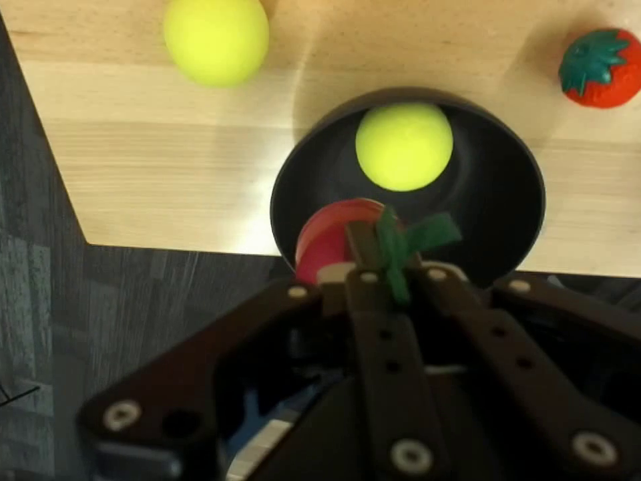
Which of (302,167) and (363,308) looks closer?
(363,308)

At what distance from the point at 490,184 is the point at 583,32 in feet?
0.335

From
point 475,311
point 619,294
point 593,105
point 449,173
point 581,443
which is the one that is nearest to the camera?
point 581,443

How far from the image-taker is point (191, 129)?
354mm

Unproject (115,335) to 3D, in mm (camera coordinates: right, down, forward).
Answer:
(-802, 370, 1891)

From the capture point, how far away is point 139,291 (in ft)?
5.654

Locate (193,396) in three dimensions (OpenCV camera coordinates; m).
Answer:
(-0.022, 0.027, 0.084)

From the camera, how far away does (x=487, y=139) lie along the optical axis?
0.318 meters

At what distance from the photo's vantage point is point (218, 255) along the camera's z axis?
1.589 meters

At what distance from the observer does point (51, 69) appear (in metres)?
0.330

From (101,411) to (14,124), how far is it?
4.996 feet

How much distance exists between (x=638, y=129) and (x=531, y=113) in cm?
7.0

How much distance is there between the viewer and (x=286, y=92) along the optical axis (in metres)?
0.331

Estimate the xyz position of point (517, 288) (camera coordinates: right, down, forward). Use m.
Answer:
(0.048, 0.012, 0.122)

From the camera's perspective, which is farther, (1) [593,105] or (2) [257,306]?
(1) [593,105]

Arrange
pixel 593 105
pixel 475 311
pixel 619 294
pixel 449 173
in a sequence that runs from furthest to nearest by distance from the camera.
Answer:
1. pixel 619 294
2. pixel 449 173
3. pixel 593 105
4. pixel 475 311

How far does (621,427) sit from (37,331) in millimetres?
2214

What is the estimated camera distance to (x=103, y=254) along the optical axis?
5.313 feet

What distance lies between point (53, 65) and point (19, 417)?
8.651 feet

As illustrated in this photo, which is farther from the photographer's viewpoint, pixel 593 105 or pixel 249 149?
pixel 249 149

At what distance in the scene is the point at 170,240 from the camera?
42.4 centimetres

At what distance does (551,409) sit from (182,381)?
0.062 metres

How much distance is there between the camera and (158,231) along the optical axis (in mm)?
419
